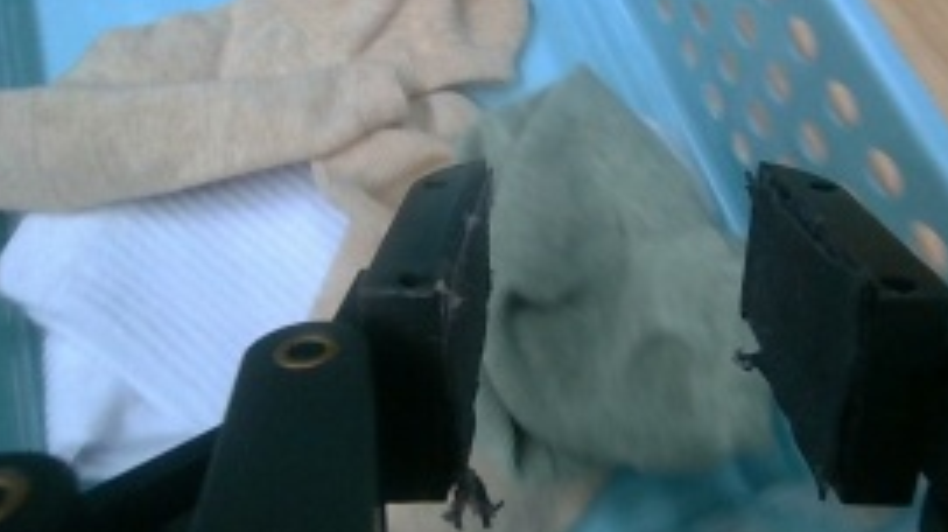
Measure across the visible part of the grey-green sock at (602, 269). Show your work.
Real size ≈ 8.3 cm
Edge pixels: (559, 80), (649, 469)
Size in pixels = √((649 - 559)² + (469 - 80)²) = 399 px
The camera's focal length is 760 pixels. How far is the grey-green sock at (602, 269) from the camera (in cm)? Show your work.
Depth = focal length × real size / size in pixels = 760 × 8.3 / 399 = 15.8 cm
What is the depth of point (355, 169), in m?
0.180
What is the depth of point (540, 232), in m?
0.147
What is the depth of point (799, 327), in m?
0.086
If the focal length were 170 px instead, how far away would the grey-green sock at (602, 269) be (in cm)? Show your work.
Depth = focal length × real size / size in pixels = 170 × 8.3 / 399 = 3.5 cm
